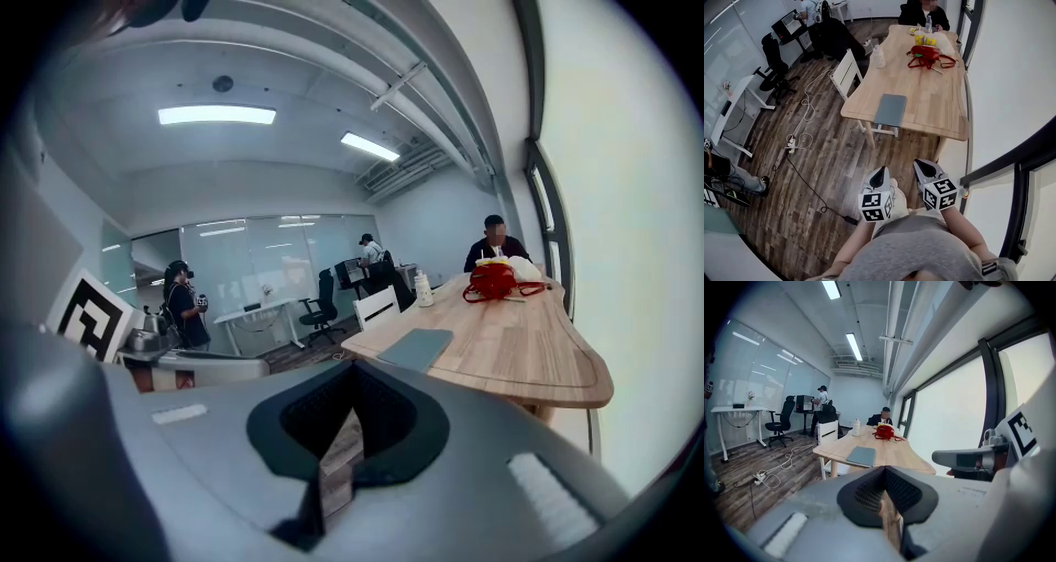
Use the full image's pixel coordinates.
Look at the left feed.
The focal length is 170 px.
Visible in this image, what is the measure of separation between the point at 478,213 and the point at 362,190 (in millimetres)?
2902

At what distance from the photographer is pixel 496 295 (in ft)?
1.99

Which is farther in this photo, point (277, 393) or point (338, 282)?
point (338, 282)

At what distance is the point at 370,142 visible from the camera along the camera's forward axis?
2.00 metres

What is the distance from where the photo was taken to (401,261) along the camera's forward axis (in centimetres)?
426.6

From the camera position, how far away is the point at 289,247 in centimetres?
297.3

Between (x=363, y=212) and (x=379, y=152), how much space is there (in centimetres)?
193.0

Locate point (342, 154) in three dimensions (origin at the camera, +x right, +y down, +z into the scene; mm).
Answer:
(-256, -2521, 2937)

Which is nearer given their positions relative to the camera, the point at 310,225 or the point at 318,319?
the point at 318,319

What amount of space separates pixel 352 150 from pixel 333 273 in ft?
8.44

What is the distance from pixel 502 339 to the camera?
0.35 m

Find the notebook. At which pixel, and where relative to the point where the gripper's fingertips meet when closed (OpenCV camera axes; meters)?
(416,349), offset (0.185, 0.156, 0.338)

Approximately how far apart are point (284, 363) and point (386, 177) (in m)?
4.07

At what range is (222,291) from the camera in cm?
220.9

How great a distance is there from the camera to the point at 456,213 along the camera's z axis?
2958 mm

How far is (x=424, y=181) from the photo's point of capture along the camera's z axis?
3.30m

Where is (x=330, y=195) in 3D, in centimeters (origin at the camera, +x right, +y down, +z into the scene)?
(-56.3, -190.9, 353.7)

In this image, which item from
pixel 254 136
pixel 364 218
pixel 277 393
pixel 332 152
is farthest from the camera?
pixel 364 218
